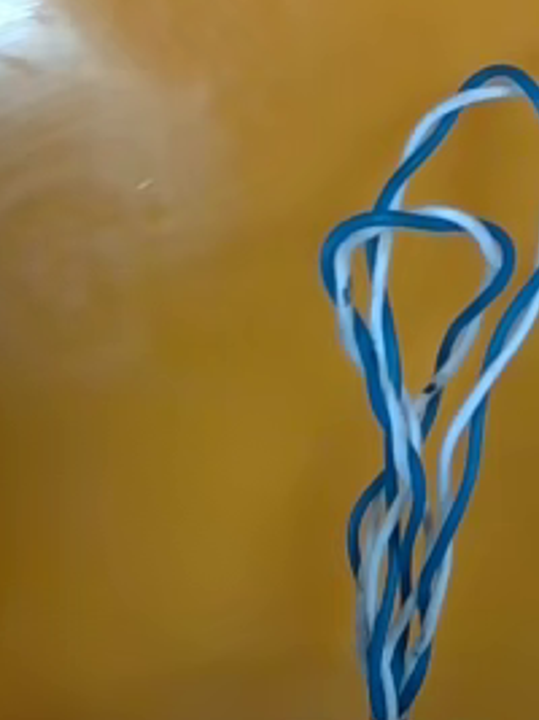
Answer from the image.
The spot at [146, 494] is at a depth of 0.12 m.
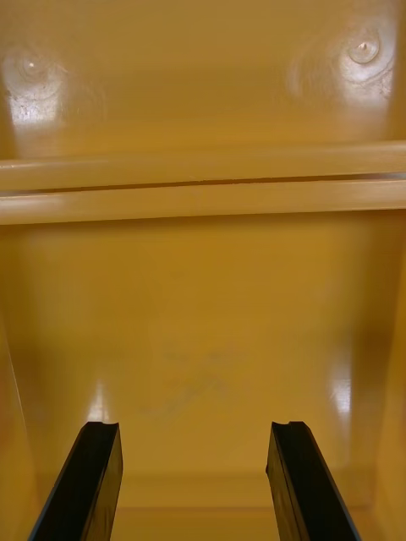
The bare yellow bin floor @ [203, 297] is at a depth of 0.25 m.
